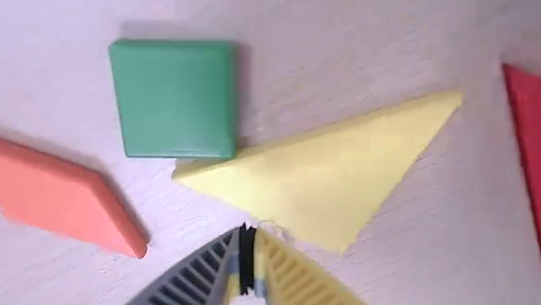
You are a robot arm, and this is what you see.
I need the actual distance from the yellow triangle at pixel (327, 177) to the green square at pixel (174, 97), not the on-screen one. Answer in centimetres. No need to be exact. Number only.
6
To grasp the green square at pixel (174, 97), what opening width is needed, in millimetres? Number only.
35
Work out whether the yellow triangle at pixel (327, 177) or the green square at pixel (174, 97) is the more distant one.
yellow triangle
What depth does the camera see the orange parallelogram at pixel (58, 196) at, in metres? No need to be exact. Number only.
0.14
